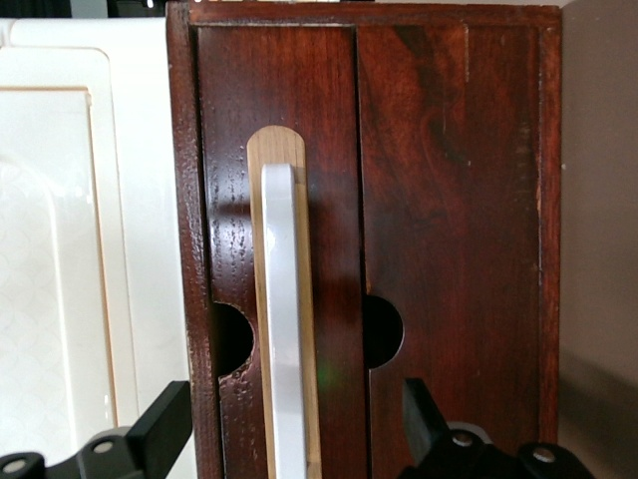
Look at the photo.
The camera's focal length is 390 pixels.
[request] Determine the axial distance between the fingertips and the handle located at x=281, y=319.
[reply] The handle located at x=281, y=319: 1.3 centimetres.
